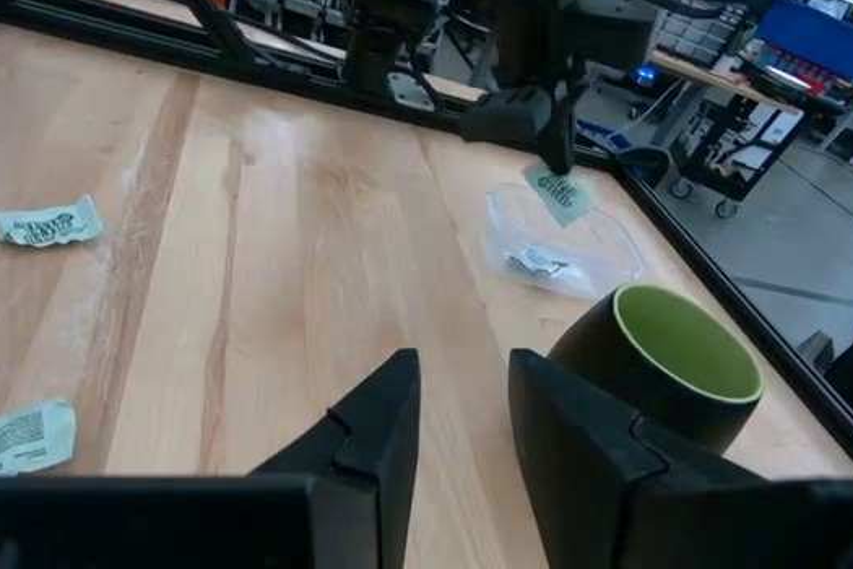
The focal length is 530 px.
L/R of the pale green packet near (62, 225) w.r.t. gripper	left
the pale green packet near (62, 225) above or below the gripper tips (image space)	above
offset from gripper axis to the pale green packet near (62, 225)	8.8 in to the left; 1.0 in down
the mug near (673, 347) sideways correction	5.6 in to the right
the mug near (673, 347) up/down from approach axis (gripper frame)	3.5 in down
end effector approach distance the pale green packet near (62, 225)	8.5 in
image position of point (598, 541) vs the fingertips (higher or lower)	lower
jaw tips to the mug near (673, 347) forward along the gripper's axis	7.0 in
